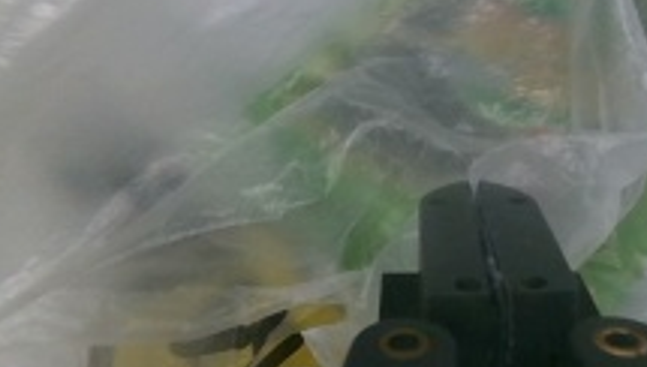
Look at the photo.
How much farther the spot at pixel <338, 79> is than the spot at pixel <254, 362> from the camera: 40 millimeters.
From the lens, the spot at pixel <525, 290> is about 74 millimeters away.
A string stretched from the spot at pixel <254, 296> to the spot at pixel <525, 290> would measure 111 millimeters.
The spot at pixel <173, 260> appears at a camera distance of 187 millimeters.
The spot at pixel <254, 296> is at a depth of 176 millimeters.
